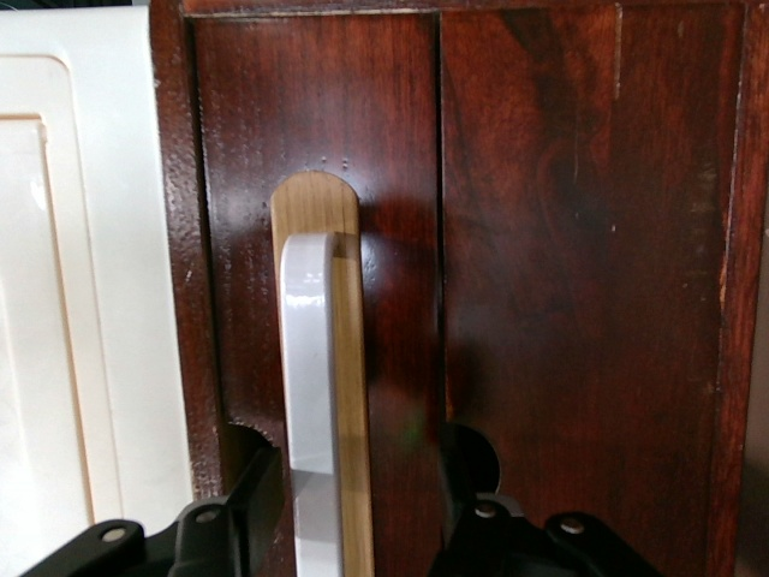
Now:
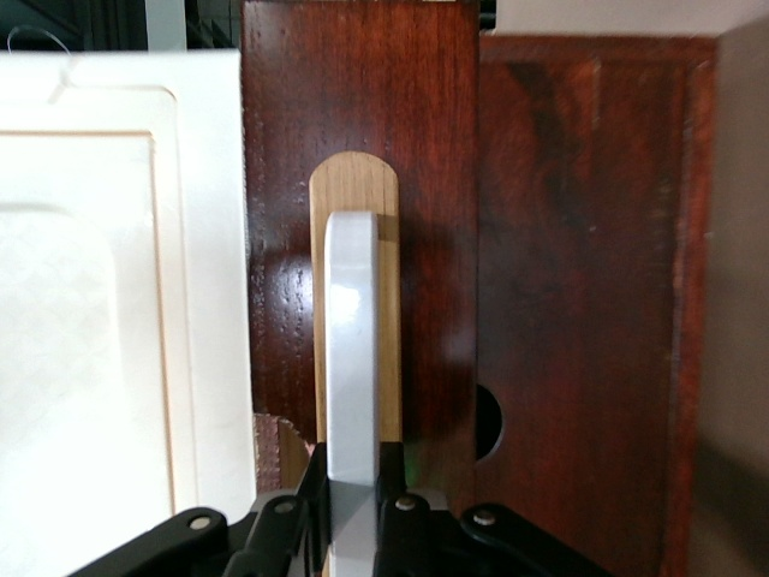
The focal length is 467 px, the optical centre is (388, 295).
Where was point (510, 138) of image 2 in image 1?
[504, 113]
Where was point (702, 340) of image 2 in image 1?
[752, 367]
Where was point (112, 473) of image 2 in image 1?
[23, 538]
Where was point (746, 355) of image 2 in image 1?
out of view
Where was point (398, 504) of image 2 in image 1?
on the gripper
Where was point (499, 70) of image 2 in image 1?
[489, 21]
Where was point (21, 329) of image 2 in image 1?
out of view
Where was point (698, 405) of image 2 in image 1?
[746, 447]
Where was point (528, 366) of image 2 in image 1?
[531, 402]
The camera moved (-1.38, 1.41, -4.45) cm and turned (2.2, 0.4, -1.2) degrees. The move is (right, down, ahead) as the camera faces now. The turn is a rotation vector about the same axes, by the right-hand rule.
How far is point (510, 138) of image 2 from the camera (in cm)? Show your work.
Same point in image 1: (504, 113)
Lens distortion: small
Corrected for the turn = (504, 113) rotated by (-2.2, -0.4, 1.2) degrees = (502, 136)
Parallax in x = 502 − 510 = -8 px, too small to triangulate
Estimated depth ≈ 19.9 cm
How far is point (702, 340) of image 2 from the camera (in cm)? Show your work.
Same point in image 1: (752, 367)
Lens distortion: small
Corrected for the turn = (752, 367) rotated by (-2.2, -0.4, 1.2) degrees = (748, 393)
Parallax in y = 393 − 340 = 53 px
Pixels from centre = 393 − 295 = 98 px
Depth = (focal length × move down − pixels from centre × move ahead) ÷ parallax = (467 × 1.41 − 98 × (-4.45)) ÷ 53 = (658.47 − (-436.1)) ÷ 53 = 1094.57 ÷ 53 = 20.7 cm
